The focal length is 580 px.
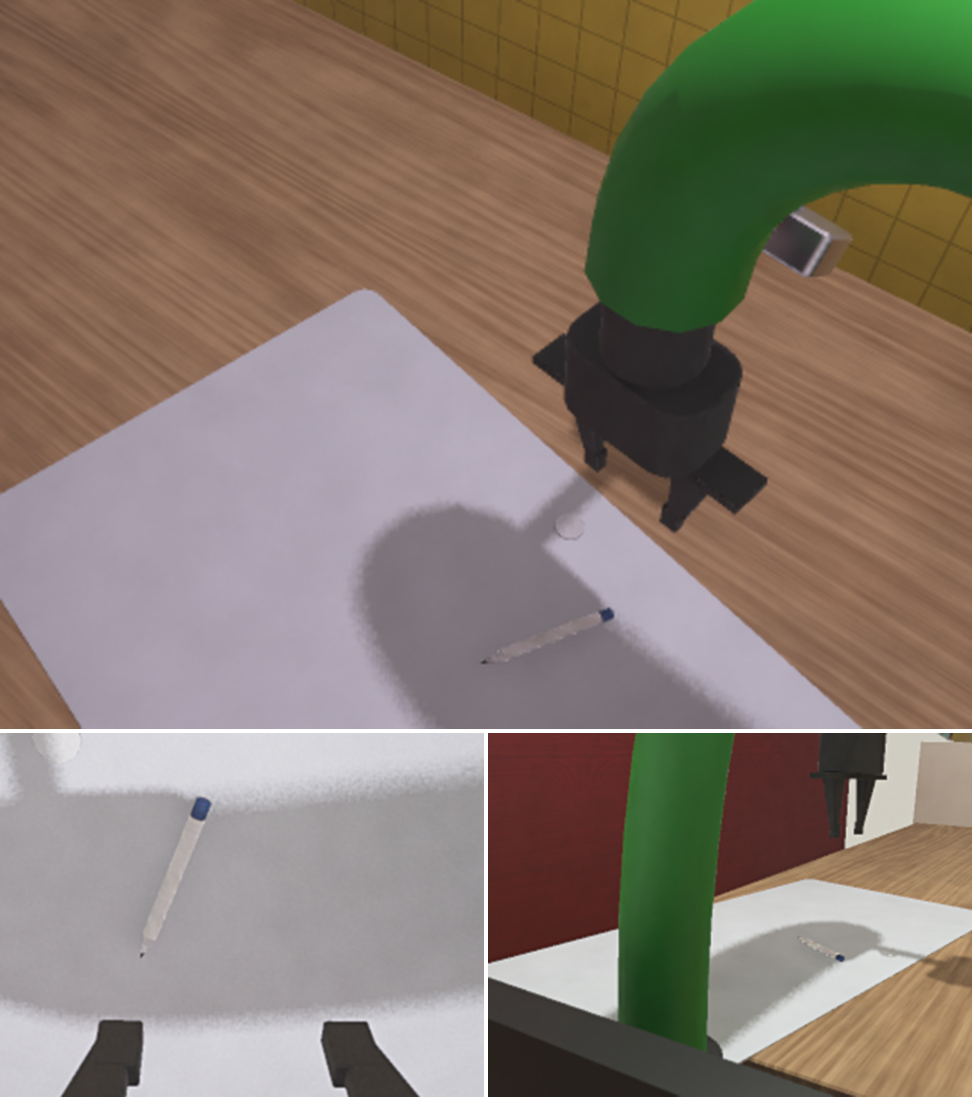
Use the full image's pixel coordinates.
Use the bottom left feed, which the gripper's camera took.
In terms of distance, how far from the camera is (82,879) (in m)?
0.273

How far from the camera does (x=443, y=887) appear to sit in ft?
0.985

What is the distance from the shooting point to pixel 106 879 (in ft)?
0.901

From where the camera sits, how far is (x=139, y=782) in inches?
9.95

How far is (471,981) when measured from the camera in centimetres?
33.4

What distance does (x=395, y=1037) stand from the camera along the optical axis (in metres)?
0.350
